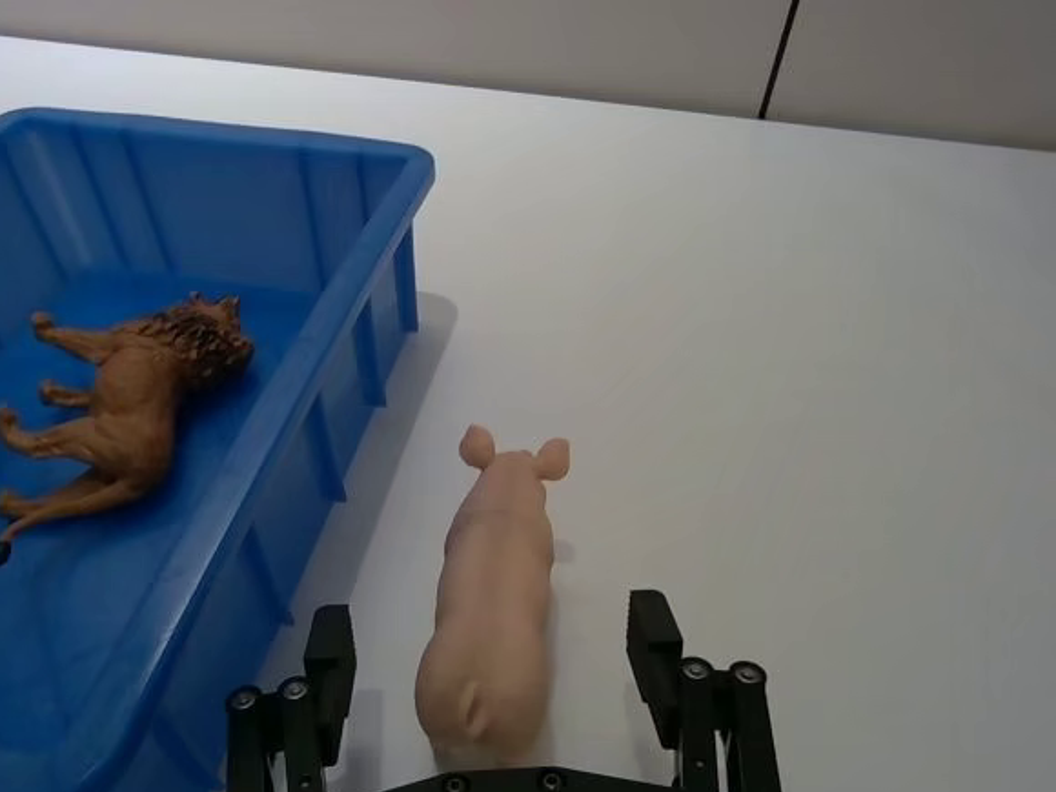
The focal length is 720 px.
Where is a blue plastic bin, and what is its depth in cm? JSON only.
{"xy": [203, 141], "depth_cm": 27.5}
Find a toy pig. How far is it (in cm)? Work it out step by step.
Location: (492, 581)
Edges: (438, 593), (552, 608)
Size in the image = sqrt((552 - 438)**2 + (608 - 593)**2) = 115 px
Physical size ~ 2.7 cm
Distance = focal length * physical size / size in the image = 720 * 2.7 / 115 = 16.9 cm
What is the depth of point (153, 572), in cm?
22.2
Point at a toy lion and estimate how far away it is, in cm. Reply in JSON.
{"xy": [128, 392], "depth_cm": 23.5}
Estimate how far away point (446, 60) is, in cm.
48.4
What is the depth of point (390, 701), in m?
0.20
